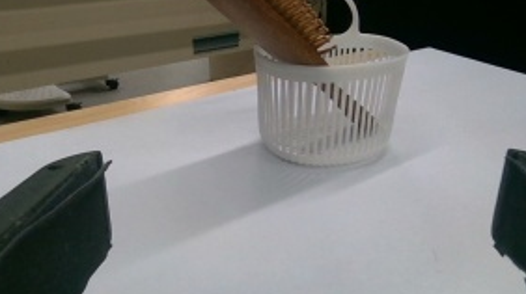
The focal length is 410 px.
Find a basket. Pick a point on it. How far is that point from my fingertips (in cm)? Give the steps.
Where the fingertips would meet: pixel (290, 168), depth ≈ 11.4 cm
Basket: pixel (325, 105), depth ≈ 32.5 cm
Forward = object depth − fingertip depth = 32.5 − 11.4 = 21.1 cm
Right of the fingertips ≈ 4.6 cm
Down from the fingertips ≈ -3.7 cm
Straight-line distance = √(forward² + right² + down²) = √(21.1² + 4.6² + (-3.7)²) = 21.9 cm
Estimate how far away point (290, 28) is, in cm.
28.4
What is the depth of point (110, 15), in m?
1.39
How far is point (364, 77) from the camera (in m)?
0.32
